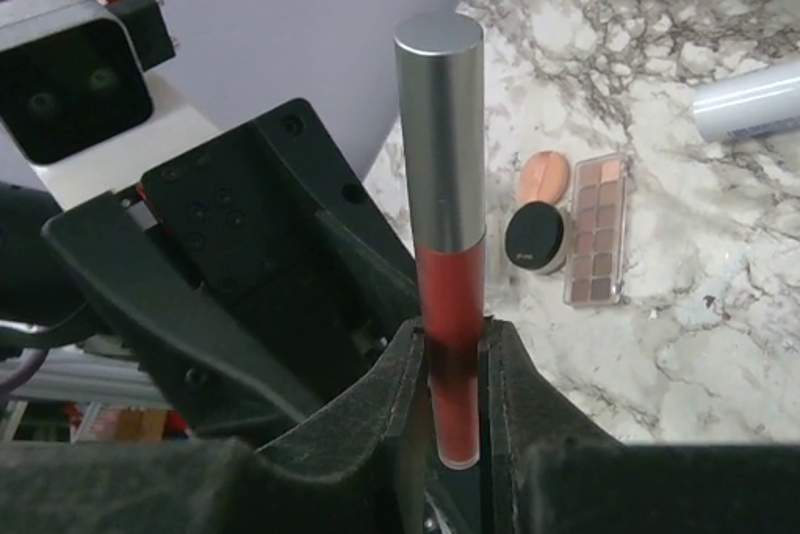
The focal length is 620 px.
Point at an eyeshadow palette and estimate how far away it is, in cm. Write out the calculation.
Location: (600, 177)
Edges: (592, 303), (600, 156)
Size in the image = √((600 − 592)² + (303 − 156)²) = 147 px
Physical size ≈ 12.8 cm
Depth = focal length × physical size / size in the image = 620 × 12.8 / 147 = 54.0 cm
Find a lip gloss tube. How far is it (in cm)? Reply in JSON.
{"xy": [440, 44], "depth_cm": 8.5}
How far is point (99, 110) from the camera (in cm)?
19.3
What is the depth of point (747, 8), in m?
0.48
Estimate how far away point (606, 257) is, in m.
0.51
